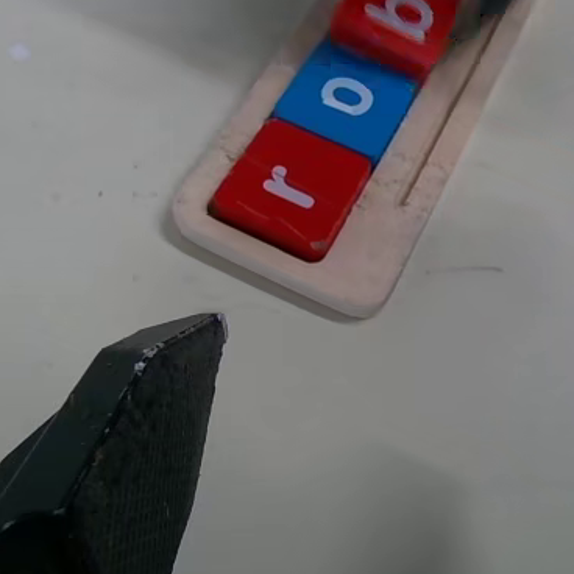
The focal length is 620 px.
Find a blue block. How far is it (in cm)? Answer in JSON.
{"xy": [347, 100], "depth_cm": 16.8}
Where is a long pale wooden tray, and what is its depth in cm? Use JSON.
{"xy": [354, 279], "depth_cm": 15.2}
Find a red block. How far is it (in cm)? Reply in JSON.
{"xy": [396, 14], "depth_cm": 17.7}
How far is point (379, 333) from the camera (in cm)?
14.9
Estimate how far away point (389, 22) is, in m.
0.17
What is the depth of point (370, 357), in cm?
14.6
